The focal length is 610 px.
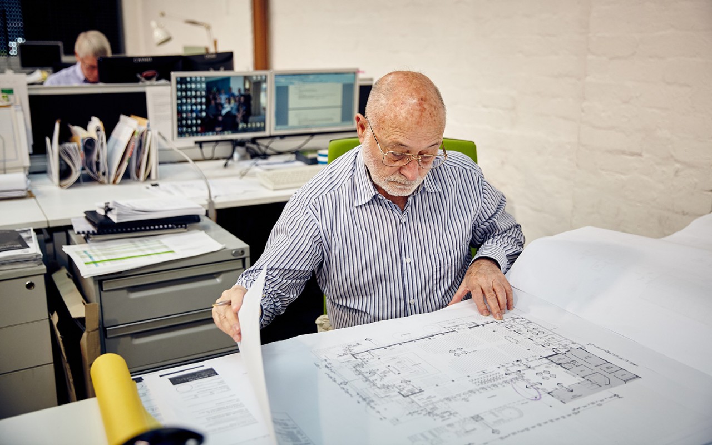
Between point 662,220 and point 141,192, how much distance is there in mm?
1937

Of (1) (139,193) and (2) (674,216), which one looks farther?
(1) (139,193)

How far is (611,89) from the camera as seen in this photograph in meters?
2.13

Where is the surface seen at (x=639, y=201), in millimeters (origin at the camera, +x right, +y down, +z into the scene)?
(971, -71, 2068)

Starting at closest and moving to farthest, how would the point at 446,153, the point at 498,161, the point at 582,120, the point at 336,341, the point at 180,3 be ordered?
1. the point at 336,341
2. the point at 446,153
3. the point at 582,120
4. the point at 498,161
5. the point at 180,3

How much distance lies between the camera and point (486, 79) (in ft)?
9.23

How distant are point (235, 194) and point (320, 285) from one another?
1.04 m

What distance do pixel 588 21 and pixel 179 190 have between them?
5.60ft

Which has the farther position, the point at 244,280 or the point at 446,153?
the point at 446,153

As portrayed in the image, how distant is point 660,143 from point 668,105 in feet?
0.41

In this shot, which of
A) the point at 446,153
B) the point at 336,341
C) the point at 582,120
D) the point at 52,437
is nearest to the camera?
the point at 52,437

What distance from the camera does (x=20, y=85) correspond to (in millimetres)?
2502

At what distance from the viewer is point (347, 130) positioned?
3170mm

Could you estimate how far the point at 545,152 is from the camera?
8.17 feet

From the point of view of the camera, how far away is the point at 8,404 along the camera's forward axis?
1724mm

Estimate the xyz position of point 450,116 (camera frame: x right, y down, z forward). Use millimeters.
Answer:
(483, -540, 3084)

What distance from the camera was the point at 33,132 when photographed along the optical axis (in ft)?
8.58

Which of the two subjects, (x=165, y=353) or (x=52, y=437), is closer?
(x=52, y=437)

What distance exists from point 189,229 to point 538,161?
1442 mm

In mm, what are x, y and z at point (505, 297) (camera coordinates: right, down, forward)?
(306, 153, 1240)

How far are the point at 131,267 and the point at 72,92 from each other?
1276mm

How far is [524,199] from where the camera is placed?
265cm

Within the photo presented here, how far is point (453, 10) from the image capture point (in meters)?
3.01
